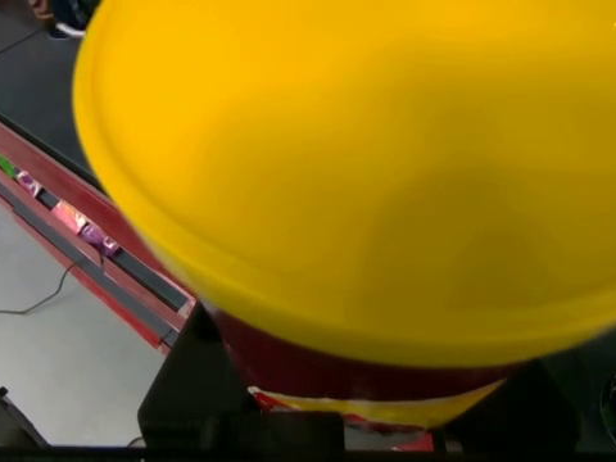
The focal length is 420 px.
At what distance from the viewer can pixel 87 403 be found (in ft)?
3.89

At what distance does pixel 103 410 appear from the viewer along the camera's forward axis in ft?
3.84

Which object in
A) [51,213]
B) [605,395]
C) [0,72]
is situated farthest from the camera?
[51,213]

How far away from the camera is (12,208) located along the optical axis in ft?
4.91

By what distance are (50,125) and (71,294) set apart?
1.08 meters

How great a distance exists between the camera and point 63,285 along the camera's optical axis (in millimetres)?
1386

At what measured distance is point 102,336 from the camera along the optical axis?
4.192ft

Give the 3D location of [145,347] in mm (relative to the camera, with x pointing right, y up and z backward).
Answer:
(-484, -346, -1240)

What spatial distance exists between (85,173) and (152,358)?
95.5 centimetres

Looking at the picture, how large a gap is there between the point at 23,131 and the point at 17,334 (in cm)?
115.0

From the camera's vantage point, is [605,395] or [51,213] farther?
[51,213]

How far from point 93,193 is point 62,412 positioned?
108.7 cm

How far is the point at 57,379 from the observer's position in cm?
123.1

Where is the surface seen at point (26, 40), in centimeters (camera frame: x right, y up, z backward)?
(-40.0, 27.1, -58.7)

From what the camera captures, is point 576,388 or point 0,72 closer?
point 576,388

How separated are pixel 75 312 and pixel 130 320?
0.25 m

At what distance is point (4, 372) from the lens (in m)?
1.26

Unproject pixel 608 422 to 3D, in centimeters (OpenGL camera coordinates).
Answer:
(16.0, -10.2, -22.7)

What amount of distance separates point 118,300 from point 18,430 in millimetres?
864

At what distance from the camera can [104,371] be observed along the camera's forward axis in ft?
4.02

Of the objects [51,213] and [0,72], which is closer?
[0,72]

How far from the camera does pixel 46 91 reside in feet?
1.63

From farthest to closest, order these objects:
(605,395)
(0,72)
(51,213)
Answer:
(51,213) → (0,72) → (605,395)
